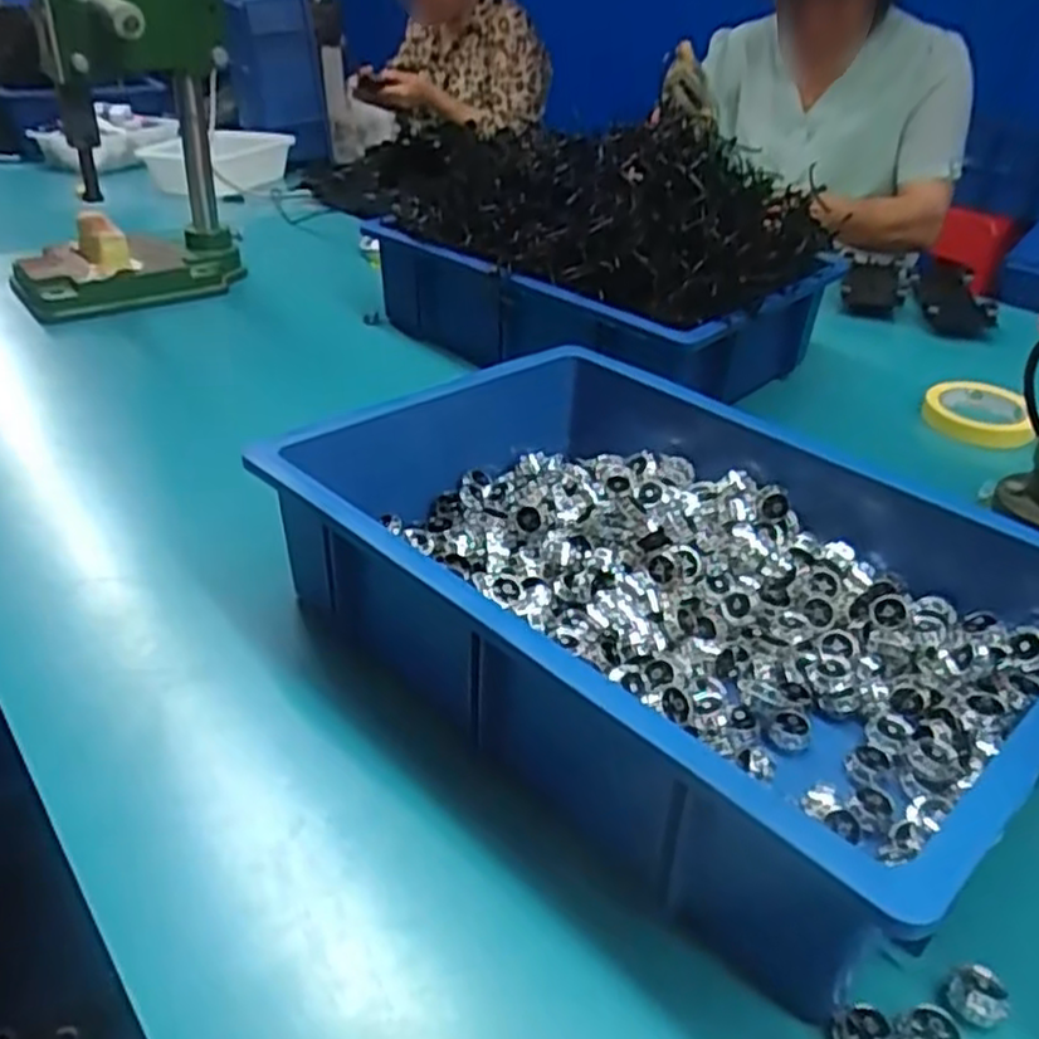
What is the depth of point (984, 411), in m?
0.922
